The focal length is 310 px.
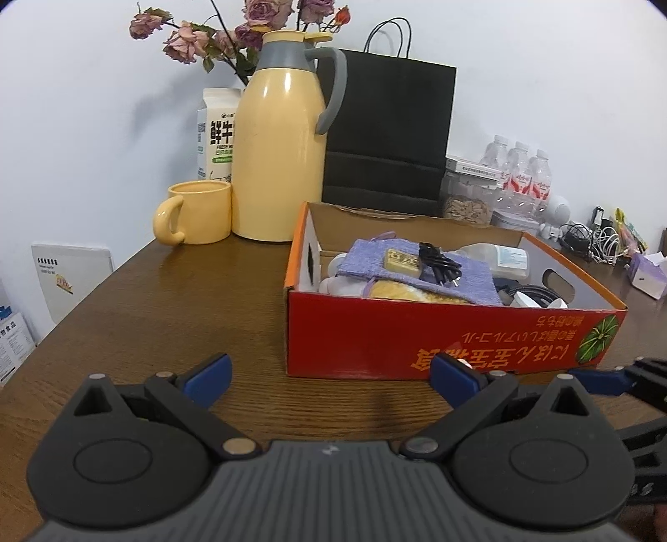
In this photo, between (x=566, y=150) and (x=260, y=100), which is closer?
(x=260, y=100)

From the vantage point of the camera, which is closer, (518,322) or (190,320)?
(518,322)

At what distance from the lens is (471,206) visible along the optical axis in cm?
54.6

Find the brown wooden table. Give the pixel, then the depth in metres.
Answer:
[175, 300], 0.284 metres

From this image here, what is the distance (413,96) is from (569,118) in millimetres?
487

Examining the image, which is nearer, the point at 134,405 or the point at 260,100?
the point at 134,405

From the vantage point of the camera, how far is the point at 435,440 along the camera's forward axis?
0.202ft

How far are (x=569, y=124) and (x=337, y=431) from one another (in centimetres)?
87.7

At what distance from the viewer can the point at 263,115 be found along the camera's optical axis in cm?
36.6

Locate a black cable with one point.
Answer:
[439, 260]

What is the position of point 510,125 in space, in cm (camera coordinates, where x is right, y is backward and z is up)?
(42.0, -58.1, 36.1)

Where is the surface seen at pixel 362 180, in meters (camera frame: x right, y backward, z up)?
(0.056, -0.549, 0.179)

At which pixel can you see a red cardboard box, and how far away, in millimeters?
(450, 333), 196 millimeters

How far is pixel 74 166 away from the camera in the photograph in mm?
610

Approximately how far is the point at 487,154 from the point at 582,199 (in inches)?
14.11

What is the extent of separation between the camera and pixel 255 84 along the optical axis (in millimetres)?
360

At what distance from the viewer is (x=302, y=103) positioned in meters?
0.369

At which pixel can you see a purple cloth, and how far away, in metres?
(362, 260), 0.262 metres

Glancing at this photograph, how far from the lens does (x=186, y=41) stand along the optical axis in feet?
1.076

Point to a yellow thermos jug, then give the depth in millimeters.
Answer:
(279, 146), 384 millimeters

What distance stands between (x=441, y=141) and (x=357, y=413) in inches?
19.55

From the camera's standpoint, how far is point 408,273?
10.08 inches
